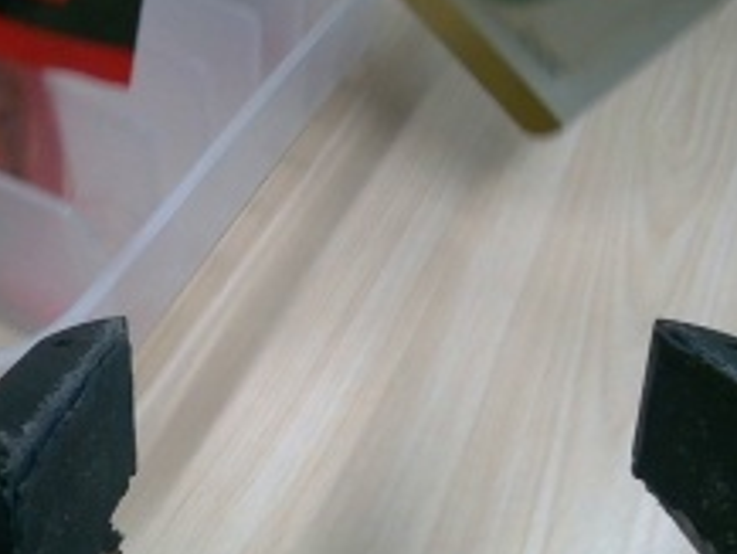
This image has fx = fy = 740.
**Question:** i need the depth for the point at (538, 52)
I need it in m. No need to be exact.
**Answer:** 0.24

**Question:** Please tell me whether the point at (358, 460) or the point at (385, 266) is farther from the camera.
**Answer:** point at (385, 266)

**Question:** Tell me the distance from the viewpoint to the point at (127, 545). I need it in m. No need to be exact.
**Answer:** 0.17

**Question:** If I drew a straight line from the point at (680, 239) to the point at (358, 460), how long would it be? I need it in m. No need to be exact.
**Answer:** 0.14

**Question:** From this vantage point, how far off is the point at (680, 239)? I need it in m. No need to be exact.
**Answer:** 0.26

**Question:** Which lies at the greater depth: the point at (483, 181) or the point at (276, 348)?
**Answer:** point at (483, 181)

